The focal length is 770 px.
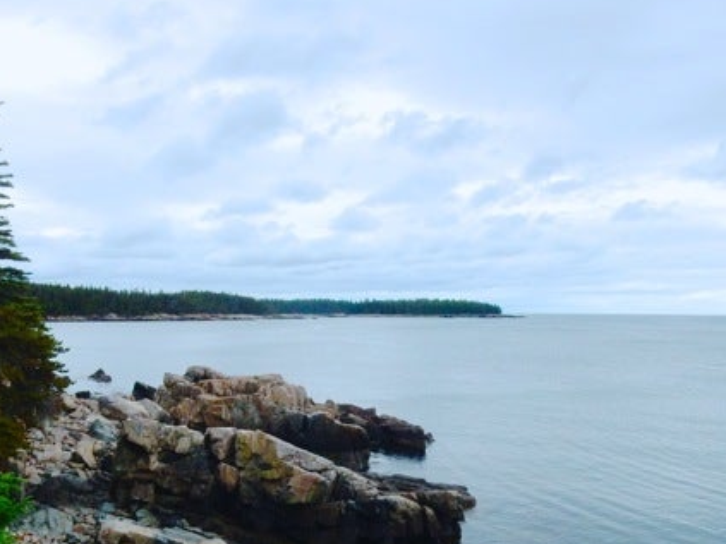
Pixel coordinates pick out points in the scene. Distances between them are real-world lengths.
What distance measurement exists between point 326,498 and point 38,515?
30.0 feet

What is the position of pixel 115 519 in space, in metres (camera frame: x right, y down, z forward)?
(-7.24, 7.24, 21.88)

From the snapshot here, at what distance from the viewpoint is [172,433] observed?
85.9 ft

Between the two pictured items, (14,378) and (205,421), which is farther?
(205,421)

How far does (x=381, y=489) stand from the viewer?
90.1ft

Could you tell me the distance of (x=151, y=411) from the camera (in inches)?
1467

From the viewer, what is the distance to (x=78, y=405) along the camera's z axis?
38.5 m

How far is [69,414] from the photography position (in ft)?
116

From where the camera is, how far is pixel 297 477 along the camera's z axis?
24915 mm

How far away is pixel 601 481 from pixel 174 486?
19.0 meters

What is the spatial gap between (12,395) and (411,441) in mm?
27359

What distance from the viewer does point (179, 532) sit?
2152 cm

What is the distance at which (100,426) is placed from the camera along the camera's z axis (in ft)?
103

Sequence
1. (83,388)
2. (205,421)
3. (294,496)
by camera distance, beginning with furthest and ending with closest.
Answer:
(83,388) → (205,421) → (294,496)

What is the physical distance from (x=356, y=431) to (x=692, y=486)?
15442 mm

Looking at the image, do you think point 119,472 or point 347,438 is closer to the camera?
point 119,472

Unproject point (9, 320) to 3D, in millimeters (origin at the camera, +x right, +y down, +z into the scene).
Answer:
(-9074, 1233, 19281)

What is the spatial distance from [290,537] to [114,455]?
6.93m

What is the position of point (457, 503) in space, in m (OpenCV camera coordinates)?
(3.17, 7.83, 25.91)

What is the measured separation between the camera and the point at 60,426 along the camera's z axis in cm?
3212

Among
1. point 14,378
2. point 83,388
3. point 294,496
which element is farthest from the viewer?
point 83,388

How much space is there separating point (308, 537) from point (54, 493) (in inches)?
315

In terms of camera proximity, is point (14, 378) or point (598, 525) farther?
point (598, 525)
